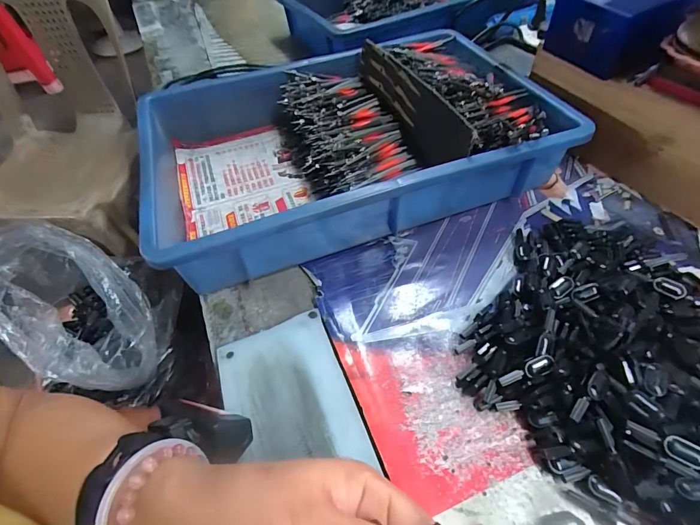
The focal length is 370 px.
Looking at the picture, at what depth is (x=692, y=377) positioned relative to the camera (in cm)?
25.9

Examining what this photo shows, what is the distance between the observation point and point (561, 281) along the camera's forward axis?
32.2cm

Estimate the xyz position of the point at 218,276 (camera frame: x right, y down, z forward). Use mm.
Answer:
(-119, 13, 339)

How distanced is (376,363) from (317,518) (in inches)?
6.38

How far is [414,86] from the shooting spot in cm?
41.5

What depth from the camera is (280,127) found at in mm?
518

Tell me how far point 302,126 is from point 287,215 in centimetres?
19.3

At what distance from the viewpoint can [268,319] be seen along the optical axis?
340 millimetres

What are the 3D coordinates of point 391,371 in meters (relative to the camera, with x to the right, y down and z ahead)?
(0.034, 0.088, 0.303)

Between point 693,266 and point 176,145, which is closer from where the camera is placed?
point 693,266

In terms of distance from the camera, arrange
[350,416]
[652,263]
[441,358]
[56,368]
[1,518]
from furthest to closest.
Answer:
[56,368] → [652,263] → [441,358] → [350,416] → [1,518]

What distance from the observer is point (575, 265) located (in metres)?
0.34

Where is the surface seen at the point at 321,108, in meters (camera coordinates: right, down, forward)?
(-0.033, -0.181, 0.440)

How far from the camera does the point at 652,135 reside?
0.38 metres

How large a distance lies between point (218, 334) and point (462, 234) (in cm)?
26.4

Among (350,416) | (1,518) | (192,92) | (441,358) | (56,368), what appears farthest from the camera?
(192,92)

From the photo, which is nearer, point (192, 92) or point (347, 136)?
point (347, 136)

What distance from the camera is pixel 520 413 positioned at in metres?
0.28

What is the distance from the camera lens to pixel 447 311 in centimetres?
33.9

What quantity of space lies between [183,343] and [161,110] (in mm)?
306

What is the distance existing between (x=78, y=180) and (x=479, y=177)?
3.320 ft

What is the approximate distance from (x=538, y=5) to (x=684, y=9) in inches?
12.22

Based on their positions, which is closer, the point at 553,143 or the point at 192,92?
the point at 553,143
